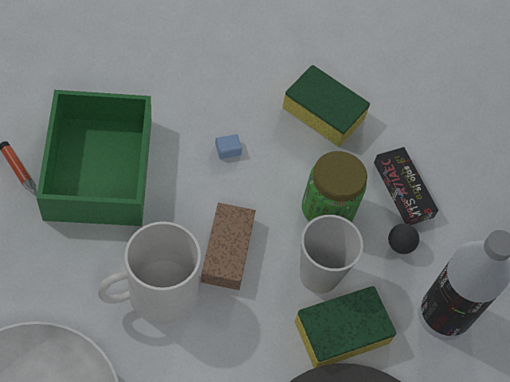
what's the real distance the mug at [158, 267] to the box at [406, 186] They're about 0.344 metres apart.
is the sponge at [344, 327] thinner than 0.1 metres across Yes
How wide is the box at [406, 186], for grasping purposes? About 0.047 metres, judging by the image.
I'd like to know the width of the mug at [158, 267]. About 0.091 metres across.
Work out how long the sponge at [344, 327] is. I make the sponge at [344, 327] about 0.107 metres.
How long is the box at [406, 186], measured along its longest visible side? It's 0.107 metres long.
